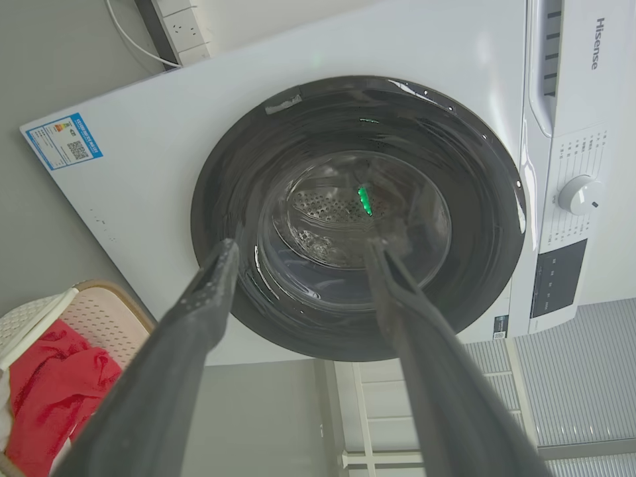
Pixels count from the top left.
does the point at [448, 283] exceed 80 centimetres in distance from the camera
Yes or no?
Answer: no
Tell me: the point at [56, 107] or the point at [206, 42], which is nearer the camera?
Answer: the point at [56, 107]
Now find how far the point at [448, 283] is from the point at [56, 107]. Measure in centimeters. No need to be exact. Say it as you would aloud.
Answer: seventy-seven centimetres
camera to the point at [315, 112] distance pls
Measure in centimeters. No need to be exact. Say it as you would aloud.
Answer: forty centimetres
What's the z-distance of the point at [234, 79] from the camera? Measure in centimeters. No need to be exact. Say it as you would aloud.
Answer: forty centimetres
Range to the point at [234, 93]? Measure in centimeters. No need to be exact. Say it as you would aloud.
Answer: forty-one centimetres
